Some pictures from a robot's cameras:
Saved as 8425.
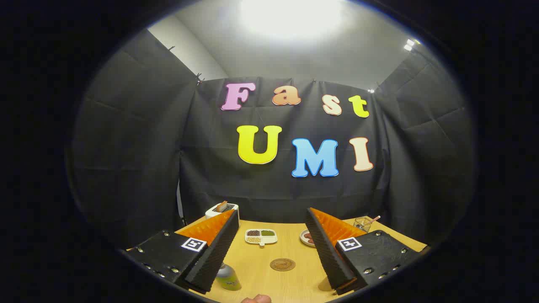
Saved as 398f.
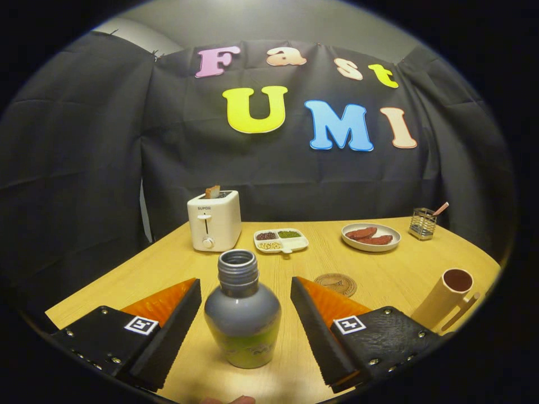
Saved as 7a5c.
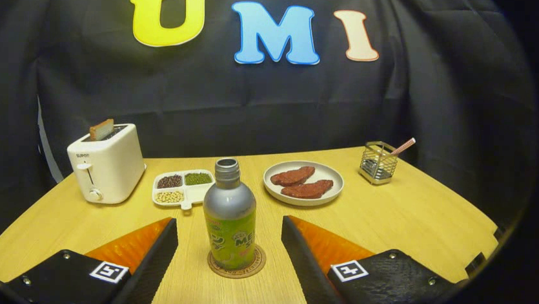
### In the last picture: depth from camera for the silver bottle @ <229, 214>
About 20.9 centimetres.

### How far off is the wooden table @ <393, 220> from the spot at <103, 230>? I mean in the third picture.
About 57.7 centimetres.

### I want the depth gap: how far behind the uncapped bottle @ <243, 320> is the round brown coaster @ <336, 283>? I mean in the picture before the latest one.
About 21.3 centimetres.

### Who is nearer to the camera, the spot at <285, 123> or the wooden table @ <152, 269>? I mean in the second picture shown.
The wooden table @ <152, 269>.

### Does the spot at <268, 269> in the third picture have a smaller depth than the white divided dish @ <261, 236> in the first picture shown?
Yes.

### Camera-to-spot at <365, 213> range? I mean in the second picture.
About 82.5 centimetres.

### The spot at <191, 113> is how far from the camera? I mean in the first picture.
About 87.6 centimetres.

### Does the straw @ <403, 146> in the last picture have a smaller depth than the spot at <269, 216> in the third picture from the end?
Yes.

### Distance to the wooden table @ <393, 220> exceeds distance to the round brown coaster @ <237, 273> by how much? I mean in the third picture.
About 10.2 centimetres.

